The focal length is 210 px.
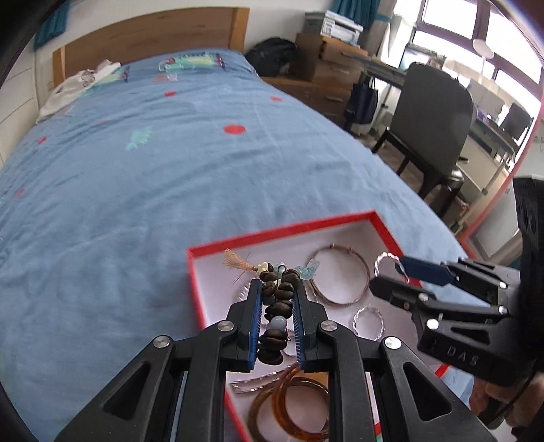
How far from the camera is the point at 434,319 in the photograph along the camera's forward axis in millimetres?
86

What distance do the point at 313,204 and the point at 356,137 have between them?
1.741 metres

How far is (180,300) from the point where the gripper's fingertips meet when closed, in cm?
9.4

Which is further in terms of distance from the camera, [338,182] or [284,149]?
[284,149]

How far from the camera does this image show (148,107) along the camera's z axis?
42.9 cm

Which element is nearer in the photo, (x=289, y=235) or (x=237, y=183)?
(x=289, y=235)

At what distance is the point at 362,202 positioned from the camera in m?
0.286

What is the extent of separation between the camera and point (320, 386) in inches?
5.43

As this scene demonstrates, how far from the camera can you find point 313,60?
1.148 metres

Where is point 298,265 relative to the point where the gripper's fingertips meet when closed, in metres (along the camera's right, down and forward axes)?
(0.022, -0.001, 0.079)

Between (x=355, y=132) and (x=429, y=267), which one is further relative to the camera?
(x=355, y=132)

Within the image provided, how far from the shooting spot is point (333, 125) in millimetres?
518

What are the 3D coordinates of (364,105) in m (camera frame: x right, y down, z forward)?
(0.670, -0.960, 1.283)

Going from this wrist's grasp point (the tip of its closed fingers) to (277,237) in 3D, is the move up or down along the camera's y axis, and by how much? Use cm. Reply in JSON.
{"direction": "up", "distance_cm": 2.9}

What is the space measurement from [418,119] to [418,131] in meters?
0.054

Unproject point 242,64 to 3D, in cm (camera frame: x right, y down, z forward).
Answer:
(-19.8, -98.4, 93.5)

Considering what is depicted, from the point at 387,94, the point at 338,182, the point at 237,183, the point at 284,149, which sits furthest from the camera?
the point at 387,94

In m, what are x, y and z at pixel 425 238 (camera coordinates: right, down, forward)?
(0.231, 0.011, 0.265)

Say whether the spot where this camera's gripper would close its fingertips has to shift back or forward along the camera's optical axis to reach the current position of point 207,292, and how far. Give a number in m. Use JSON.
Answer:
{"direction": "forward", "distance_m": 0.048}

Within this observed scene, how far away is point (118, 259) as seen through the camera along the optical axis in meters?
0.171

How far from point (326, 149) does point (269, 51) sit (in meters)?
1.323

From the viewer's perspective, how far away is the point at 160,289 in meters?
0.165

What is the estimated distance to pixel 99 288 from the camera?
147 millimetres

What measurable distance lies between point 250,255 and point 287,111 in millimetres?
475

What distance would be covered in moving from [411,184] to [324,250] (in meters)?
1.536

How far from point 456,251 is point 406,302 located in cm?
28.4

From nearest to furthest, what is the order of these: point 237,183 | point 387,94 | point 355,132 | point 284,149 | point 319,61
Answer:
1. point 237,183
2. point 284,149
3. point 319,61
4. point 387,94
5. point 355,132
